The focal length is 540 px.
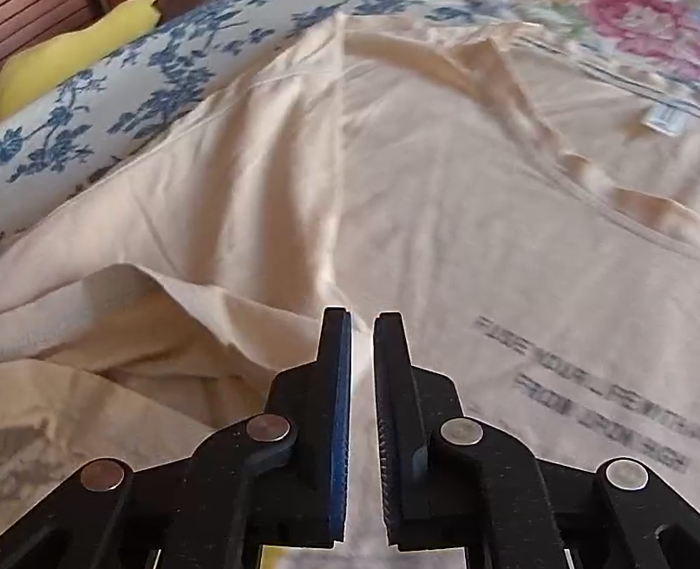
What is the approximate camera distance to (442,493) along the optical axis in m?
0.076

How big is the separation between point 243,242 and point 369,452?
91 millimetres

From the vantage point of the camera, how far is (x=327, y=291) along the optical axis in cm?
17.6

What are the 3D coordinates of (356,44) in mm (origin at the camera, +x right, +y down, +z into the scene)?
(3, -129, 270)

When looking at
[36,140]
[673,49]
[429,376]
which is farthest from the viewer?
[673,49]

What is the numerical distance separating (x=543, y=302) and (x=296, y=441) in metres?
0.116

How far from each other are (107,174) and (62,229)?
1.44 inches

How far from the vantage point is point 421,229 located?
195mm

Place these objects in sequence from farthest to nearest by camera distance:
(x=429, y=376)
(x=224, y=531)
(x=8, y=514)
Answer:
(x=8, y=514) > (x=429, y=376) > (x=224, y=531)

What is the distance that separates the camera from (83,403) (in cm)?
16.0

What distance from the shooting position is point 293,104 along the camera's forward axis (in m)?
0.237

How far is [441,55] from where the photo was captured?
0.249m

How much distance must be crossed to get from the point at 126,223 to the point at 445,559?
173mm

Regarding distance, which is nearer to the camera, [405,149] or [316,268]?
[316,268]

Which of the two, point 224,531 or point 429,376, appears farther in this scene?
point 429,376

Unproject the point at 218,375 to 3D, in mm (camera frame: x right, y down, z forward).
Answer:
(-40, 28, 159)

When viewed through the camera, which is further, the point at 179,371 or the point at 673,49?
the point at 673,49

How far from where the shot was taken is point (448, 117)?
0.752ft

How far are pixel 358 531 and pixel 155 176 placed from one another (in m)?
0.167

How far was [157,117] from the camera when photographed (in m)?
0.263

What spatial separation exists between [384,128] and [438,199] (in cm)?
4.9

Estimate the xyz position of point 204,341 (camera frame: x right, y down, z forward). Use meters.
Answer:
(-0.044, 0.018, 0.158)

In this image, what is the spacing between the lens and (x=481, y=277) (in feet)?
0.590
